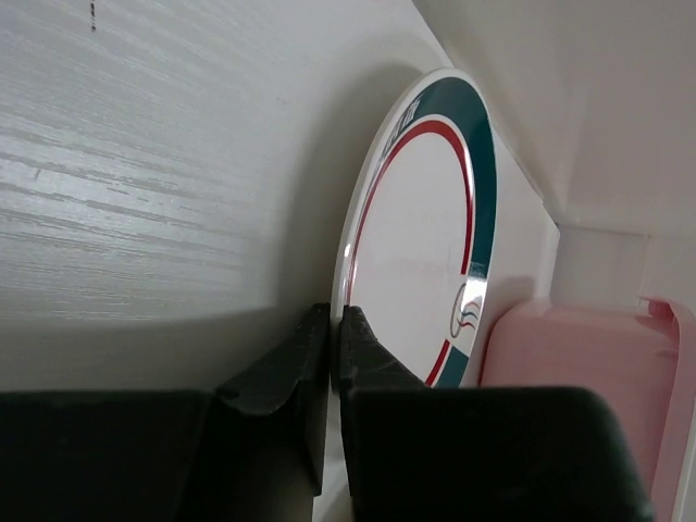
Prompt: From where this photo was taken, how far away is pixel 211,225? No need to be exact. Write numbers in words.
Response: Four inches

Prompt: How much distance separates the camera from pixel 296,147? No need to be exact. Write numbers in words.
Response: Five inches

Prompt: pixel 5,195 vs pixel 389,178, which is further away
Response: Pixel 389,178

